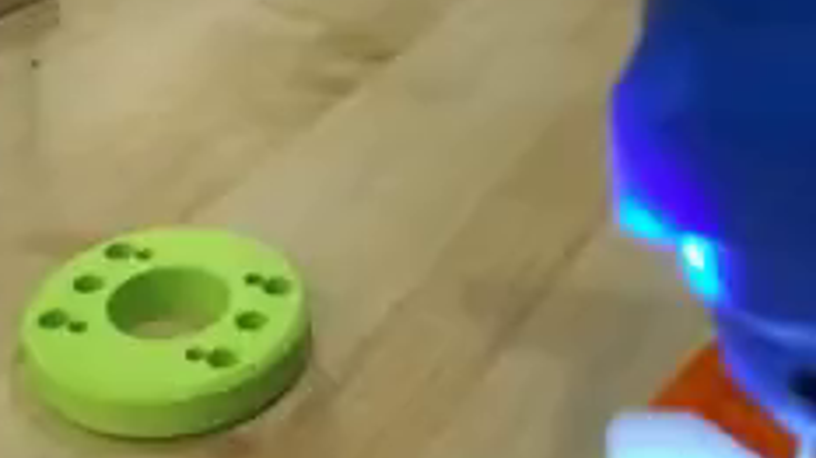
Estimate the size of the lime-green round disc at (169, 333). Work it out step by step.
Actual span ≈ 8.8 cm
Endpoints: (19, 333), (309, 333)
Span in the image = 309 - 19 = 290 px
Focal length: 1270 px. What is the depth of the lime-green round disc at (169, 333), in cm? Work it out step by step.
Depth = focal length · actual span / span in the image = 1270 · 8.8 / 290 = 38.5 cm
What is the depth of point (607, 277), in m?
0.469
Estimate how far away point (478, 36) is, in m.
0.619
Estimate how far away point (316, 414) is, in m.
0.402
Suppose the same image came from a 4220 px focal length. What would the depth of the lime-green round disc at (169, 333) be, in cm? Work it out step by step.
Depth = focal length · actual span / span in the image = 4220 · 8.8 / 290 = 128.1 cm
